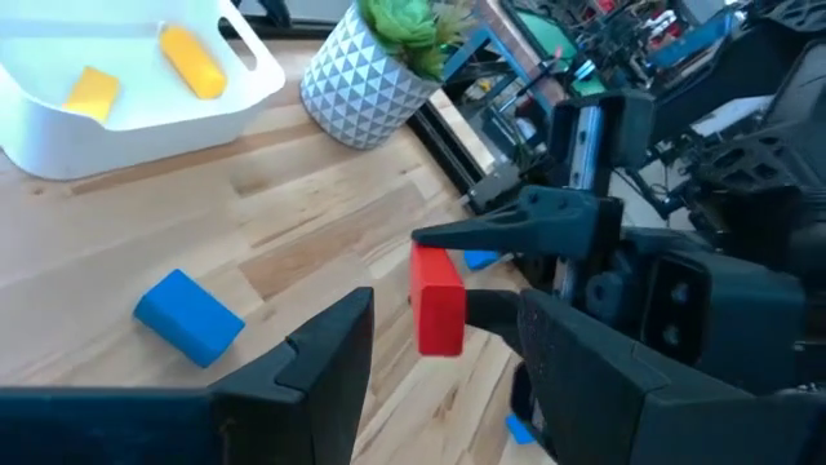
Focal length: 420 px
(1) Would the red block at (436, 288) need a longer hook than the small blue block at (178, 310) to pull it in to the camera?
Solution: no
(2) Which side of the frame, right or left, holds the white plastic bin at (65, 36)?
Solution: left
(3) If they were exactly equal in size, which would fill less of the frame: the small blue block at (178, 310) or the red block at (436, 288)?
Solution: the small blue block
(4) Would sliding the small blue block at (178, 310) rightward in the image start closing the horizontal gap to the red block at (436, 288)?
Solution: yes
